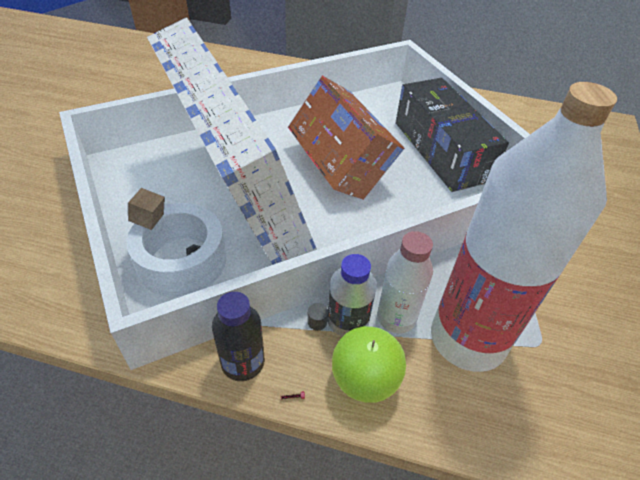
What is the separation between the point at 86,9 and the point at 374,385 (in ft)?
9.534

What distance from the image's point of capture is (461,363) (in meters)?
0.520

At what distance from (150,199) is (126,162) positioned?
0.206 m

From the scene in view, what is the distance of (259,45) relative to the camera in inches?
95.63

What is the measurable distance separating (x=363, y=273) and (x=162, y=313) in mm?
201

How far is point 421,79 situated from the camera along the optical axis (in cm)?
86.7

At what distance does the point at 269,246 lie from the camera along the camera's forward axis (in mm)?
536

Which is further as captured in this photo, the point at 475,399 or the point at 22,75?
the point at 22,75

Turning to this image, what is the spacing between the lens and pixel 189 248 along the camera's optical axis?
611 mm

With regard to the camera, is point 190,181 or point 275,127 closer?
point 190,181

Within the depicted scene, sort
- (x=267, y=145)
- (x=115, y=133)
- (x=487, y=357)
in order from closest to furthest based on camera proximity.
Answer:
(x=267, y=145) < (x=487, y=357) < (x=115, y=133)

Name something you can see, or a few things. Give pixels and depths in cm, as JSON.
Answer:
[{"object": "bottle", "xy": [524, 231], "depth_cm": 36.9}]

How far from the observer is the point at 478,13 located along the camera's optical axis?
2785 mm

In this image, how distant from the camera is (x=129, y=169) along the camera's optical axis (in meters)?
0.723

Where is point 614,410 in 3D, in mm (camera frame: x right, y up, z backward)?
(306, -177, -501)

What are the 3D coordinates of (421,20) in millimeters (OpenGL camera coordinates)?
(566, 1225, -2694)

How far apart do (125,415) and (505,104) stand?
1.084 meters

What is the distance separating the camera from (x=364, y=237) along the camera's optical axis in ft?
1.805
